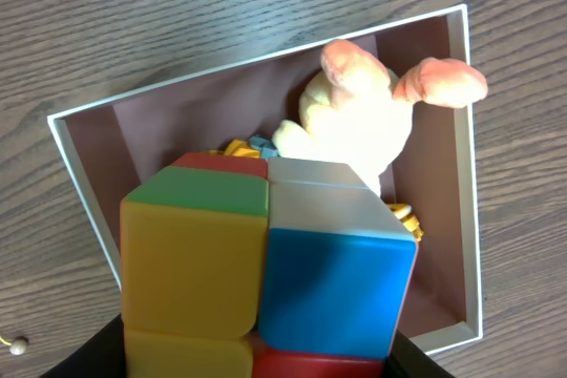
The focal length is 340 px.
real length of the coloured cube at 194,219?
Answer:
around 0.035 metres
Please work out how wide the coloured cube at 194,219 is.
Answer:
around 0.025 metres
